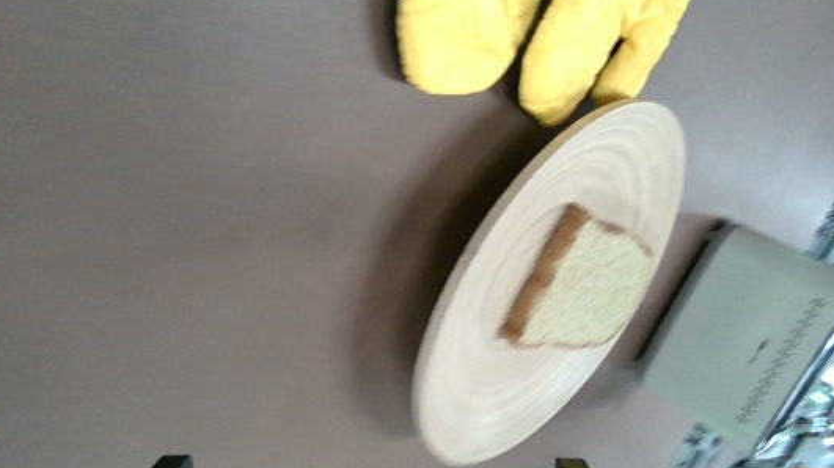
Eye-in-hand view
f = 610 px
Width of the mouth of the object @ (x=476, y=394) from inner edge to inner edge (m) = 0.28
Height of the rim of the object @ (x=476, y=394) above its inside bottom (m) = 0.03
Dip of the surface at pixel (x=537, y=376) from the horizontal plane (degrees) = 13
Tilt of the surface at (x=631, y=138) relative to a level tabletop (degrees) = 26
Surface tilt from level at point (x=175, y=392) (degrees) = 0
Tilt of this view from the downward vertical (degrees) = 52
